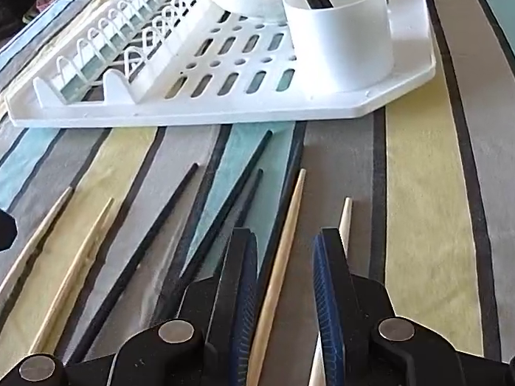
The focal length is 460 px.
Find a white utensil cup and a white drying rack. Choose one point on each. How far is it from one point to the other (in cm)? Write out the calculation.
White utensil cup: pixel (344, 32), depth ≈ 27.3 cm
White drying rack: pixel (358, 98), depth ≈ 28.7 cm
Gap in the image plane ≈ 4.1 cm
Depth gap = 28.7 − 27.3 = 1.4 cm
Total distance = √(gap in the image plane² + depth gap²) = √(4.1² + 1.4²) = 4.3 cm
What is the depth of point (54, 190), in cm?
29.8
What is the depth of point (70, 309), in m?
0.217
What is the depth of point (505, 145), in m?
0.249
